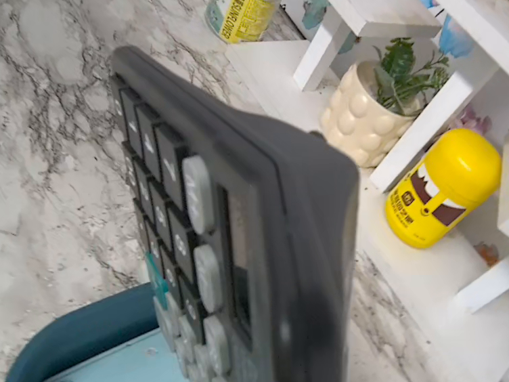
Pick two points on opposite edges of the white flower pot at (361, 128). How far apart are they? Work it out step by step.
Physical size ≈ 8.6 cm
Opposite edges: (336, 90), (397, 140)
Size in the image = √((397 − 336)² + (140 − 90)²) = 79 px
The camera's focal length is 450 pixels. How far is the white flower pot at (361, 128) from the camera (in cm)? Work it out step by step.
Depth = focal length × physical size ÷ size in the image = 450 × 8.6 ÷ 79 = 49.0 cm
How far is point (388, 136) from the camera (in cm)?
50.4
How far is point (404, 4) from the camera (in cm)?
49.3
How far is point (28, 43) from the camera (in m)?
0.439
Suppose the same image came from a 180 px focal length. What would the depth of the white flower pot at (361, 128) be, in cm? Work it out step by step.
Depth = focal length × physical size ÷ size in the image = 180 × 8.6 ÷ 79 = 19.6 cm
